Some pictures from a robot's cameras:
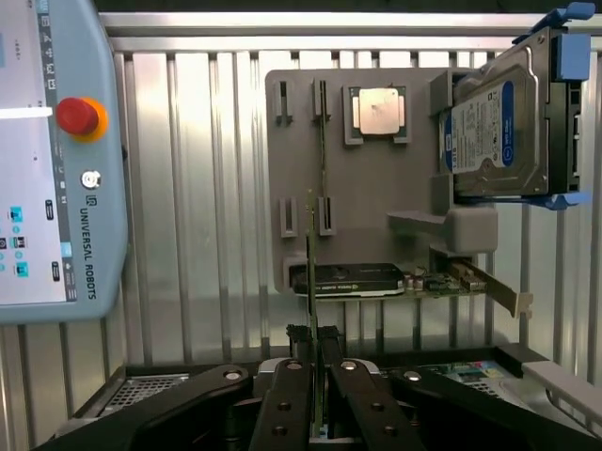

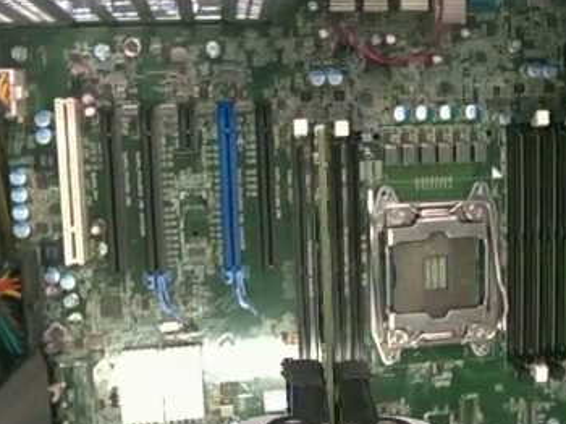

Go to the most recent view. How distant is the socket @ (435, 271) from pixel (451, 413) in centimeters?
About 8.8 cm.
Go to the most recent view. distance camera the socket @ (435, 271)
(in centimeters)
About 36.7 cm.
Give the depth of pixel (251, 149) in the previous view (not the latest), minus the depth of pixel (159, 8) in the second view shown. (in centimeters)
5.8 cm.
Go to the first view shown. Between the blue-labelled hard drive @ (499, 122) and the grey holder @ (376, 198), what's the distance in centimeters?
About 13.1 cm.
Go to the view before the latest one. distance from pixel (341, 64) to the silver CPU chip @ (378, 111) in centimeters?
About 6.4 cm.
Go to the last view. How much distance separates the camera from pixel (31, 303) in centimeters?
About 32.8 cm.
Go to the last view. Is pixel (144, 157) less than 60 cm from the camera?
Yes.
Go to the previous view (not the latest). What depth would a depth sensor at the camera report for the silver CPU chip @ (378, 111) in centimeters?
About 34.7 cm.
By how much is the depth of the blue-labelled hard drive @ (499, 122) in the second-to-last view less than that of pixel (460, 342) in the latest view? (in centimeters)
10.8 cm.
